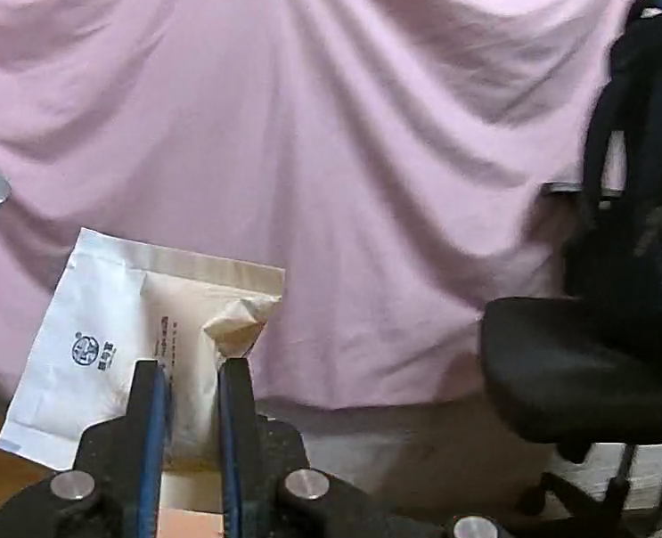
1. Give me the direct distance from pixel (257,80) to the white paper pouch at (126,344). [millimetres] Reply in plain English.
In the real scene, pixel (257,80) and the white paper pouch at (126,344) are separated by 944 mm, point to point.
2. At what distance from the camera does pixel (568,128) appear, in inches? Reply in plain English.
From where the picture was taken, pixel (568,128) is about 38.6 in away.
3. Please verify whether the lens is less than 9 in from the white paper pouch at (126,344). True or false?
true
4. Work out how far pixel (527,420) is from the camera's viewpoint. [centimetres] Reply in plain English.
The camera is separated from pixel (527,420) by 55.6 cm.
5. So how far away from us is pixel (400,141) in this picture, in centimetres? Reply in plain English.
Pixel (400,141) appears at a camera distance of 98.5 cm.
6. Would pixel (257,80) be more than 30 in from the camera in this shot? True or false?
true
